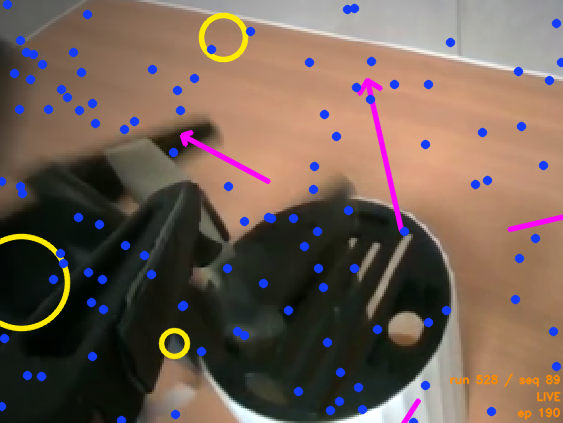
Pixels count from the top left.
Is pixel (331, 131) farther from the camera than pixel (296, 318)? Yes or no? Yes
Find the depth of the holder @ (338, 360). Approx. 28.1 cm
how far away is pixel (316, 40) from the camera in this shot Approx. 86.8 cm
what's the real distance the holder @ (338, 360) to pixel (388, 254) Approx. 7.3 cm
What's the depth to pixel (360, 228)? Approx. 33.7 cm
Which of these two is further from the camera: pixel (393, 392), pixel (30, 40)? Pixel (30, 40)
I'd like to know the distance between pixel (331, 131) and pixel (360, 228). Approx. 38.8 cm
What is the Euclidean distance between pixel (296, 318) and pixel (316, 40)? Approx. 65.6 cm
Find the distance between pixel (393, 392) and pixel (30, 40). Approx. 105.3 cm
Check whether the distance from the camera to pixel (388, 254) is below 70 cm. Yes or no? Yes
